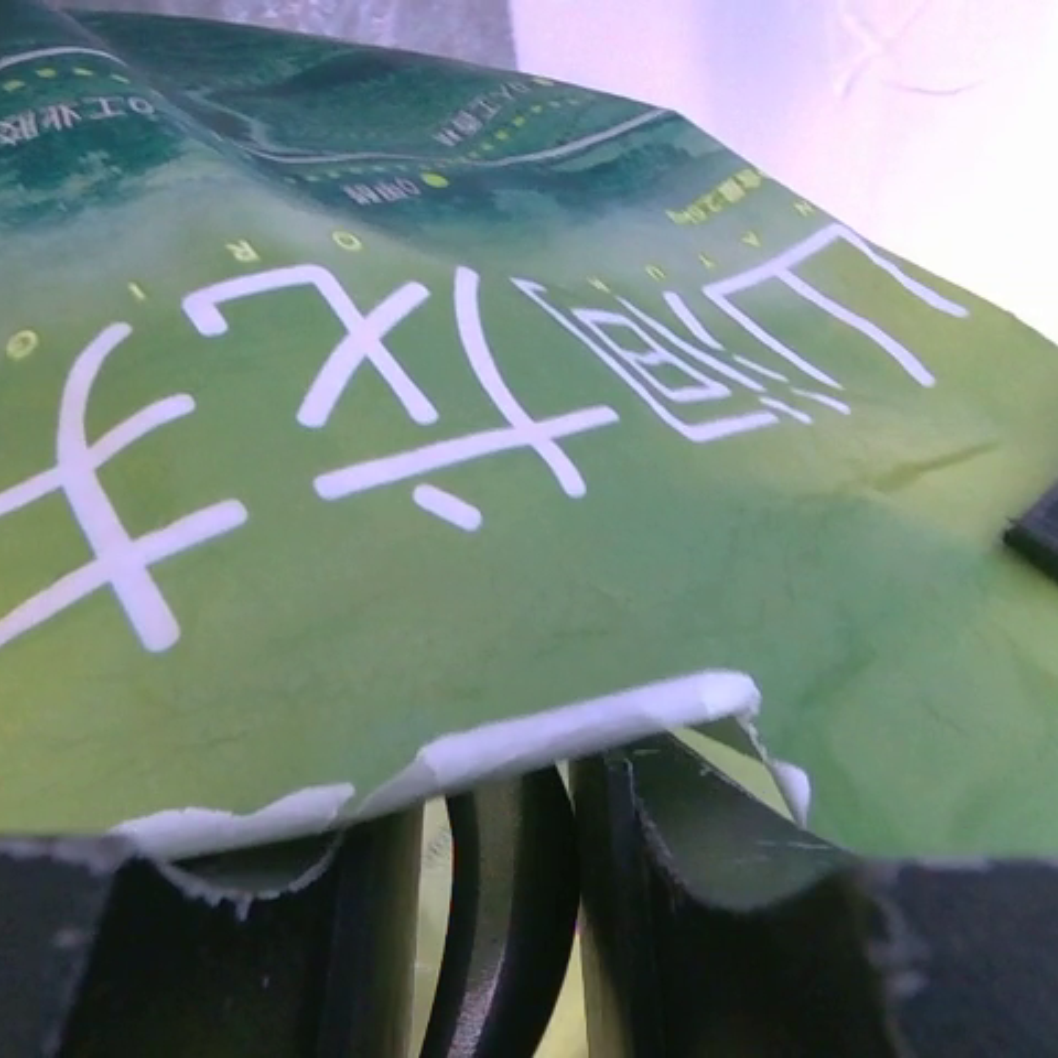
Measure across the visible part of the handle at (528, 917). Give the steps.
Actual size: about 1.4 cm
Endpoints: (451, 909), (574, 923)
Size in the image = sqrt((574 - 451)^2 + (923 - 909)^2) = 124 px
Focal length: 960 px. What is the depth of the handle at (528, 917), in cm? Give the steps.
Distance = focal length * actual size / size in the image = 960 * 1.4 / 124 = 10.8 cm
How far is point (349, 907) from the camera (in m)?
0.070
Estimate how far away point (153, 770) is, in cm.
7.0
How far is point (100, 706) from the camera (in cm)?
7.3
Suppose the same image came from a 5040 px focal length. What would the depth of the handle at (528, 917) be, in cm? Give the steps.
Distance = focal length * actual size / size in the image = 5040 * 1.4 / 124 = 56.9 cm
